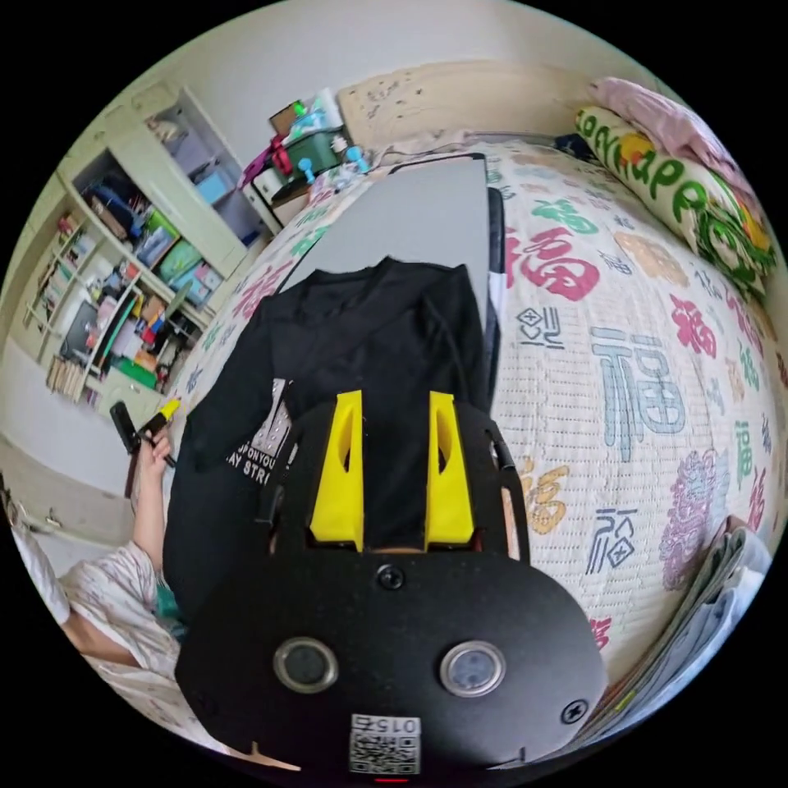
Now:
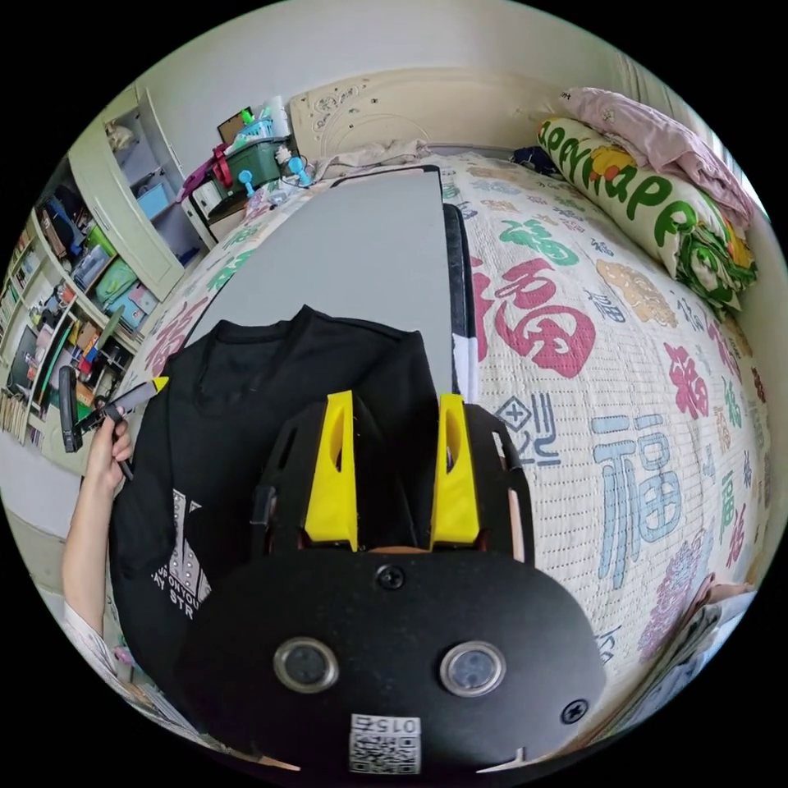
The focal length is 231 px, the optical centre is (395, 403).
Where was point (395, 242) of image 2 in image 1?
[448, 217]
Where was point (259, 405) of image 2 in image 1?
[355, 313]
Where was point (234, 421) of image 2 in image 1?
[334, 325]
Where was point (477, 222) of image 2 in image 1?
[514, 202]
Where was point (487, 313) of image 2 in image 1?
[516, 261]
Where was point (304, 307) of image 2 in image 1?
[386, 257]
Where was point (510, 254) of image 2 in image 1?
[538, 225]
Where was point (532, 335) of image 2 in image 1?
[547, 274]
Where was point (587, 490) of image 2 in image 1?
[587, 370]
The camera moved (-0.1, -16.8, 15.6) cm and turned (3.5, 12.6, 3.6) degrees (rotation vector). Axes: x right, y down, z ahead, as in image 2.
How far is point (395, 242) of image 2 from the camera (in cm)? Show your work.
In image 1: (448, 217)
Lens distortion: too large to triangulate
Depth by eye ≈ 49.1 cm
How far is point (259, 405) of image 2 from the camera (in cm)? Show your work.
In image 1: (355, 313)
Lens distortion: too large to triangulate
Depth by eye ≈ 32.4 cm
